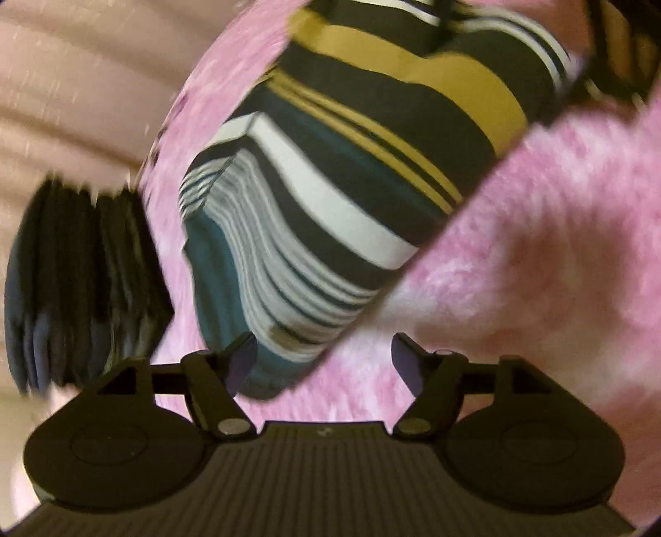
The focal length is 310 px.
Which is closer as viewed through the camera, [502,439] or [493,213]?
[502,439]

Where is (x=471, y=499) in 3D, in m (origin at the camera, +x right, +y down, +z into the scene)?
(0.025, 0.040, 0.038)

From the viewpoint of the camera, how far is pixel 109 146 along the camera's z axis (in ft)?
2.908

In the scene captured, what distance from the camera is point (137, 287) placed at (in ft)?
1.335

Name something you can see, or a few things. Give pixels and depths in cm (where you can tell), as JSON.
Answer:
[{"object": "folded garment", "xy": [331, 198]}, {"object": "pink fuzzy blanket", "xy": [537, 231], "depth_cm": 13.1}]

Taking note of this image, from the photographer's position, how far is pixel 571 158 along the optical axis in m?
0.121

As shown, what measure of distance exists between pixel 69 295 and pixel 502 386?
19.05 inches

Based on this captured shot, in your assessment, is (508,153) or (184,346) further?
(184,346)

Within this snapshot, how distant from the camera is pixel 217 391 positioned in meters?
0.077

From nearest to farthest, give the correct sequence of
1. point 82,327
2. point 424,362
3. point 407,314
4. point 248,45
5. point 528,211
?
1. point 424,362
2. point 528,211
3. point 407,314
4. point 82,327
5. point 248,45

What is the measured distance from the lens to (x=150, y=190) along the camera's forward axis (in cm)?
50.1

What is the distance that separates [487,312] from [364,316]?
0.244 feet

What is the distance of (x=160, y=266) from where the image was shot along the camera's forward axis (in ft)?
1.353

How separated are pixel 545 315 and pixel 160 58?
1258mm

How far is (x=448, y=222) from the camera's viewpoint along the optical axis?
16.3cm

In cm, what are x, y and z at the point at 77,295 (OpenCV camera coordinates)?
(-35.6, 3.6, 33.4)

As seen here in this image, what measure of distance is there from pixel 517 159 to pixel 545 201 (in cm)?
3.0

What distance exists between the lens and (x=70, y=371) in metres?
0.304
